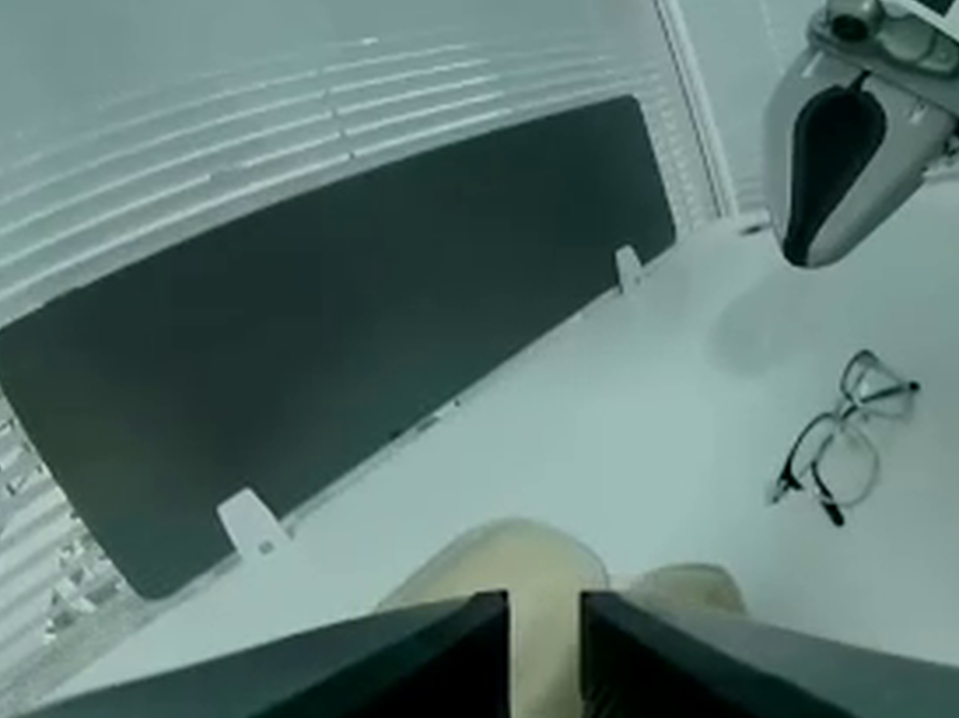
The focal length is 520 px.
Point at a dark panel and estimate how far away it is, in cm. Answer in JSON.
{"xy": [337, 313], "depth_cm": 45.9}
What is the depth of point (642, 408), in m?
0.424
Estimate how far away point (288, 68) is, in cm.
45.6
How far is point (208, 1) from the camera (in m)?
0.393
